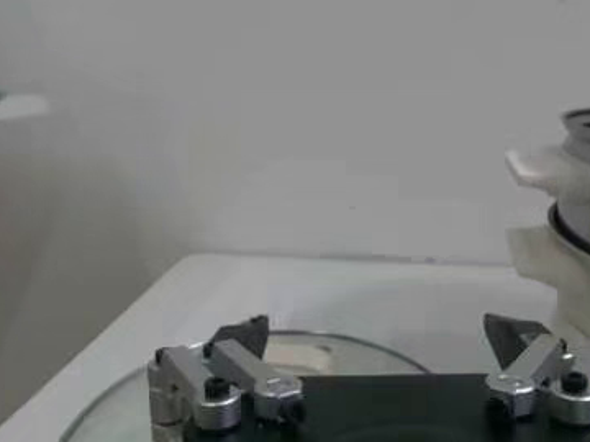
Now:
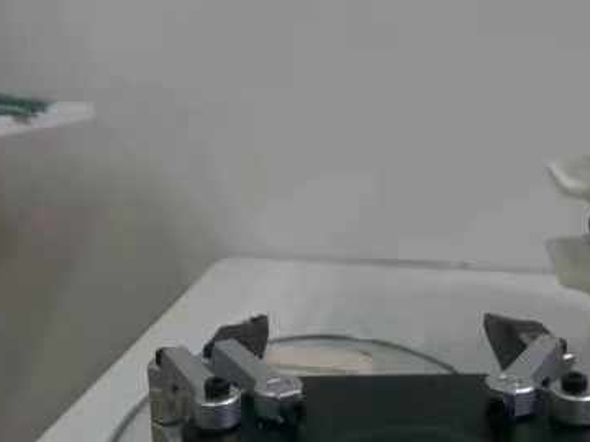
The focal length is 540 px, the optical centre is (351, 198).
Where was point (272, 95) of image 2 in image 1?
[236, 88]
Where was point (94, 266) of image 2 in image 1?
[54, 264]
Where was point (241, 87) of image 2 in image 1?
[204, 79]
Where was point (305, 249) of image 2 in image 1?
[271, 244]
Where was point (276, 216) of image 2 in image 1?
[241, 211]
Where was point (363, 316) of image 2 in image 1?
[327, 311]
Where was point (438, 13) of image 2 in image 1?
[402, 5]
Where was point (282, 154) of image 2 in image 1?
[247, 148]
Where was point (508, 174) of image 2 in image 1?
[474, 166]
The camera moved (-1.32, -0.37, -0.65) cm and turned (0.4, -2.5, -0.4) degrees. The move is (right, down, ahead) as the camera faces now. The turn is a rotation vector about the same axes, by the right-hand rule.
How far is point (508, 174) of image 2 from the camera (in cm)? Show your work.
Same point in image 1: (474, 166)
Lens distortion: small
With the camera's turn undone = (474, 166) rotated by (-0.4, 2.5, 0.4) degrees = (499, 170)
Shift in x = 499 - 508 = -9 px, too small to triangulate
Estimated depth ≈ 66.4 cm
